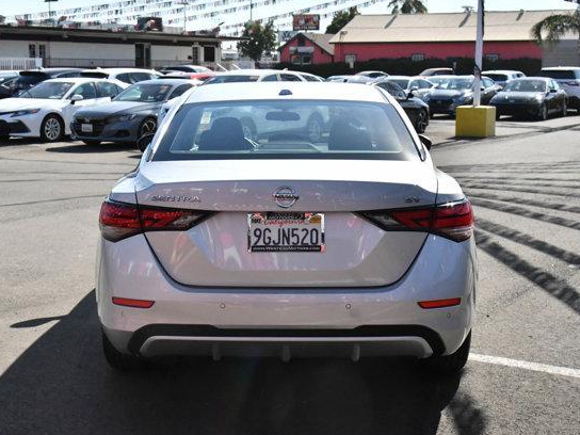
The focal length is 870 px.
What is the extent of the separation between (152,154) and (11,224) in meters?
5.33

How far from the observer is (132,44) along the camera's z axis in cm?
6202

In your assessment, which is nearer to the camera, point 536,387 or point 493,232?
point 536,387

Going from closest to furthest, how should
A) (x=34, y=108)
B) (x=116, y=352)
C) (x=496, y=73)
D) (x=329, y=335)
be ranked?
(x=329, y=335), (x=116, y=352), (x=34, y=108), (x=496, y=73)

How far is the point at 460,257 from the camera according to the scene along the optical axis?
4.05 meters

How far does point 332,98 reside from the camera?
17.0 feet

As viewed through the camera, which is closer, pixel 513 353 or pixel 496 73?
pixel 513 353

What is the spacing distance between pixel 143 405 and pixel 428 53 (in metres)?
68.3

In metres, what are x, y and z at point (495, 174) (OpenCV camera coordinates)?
(3.32, -0.70, 14.14)

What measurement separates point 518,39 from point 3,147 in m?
54.4

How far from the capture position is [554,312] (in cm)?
613

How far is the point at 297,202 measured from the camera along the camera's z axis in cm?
382

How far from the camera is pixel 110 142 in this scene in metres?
19.6

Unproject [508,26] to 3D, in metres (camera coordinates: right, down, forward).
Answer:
(17.25, -15.15, 69.29)

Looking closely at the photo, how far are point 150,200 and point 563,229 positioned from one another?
652cm

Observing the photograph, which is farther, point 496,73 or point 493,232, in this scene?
point 496,73

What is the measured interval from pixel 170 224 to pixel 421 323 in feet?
4.00

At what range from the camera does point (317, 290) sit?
385cm

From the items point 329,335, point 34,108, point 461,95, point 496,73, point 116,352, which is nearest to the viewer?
point 329,335

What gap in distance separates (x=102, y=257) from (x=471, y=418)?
6.31ft

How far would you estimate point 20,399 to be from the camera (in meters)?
4.39

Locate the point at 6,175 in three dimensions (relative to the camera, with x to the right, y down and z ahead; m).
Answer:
(-4.46, -0.66, 13.66)

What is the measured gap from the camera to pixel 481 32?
21157mm
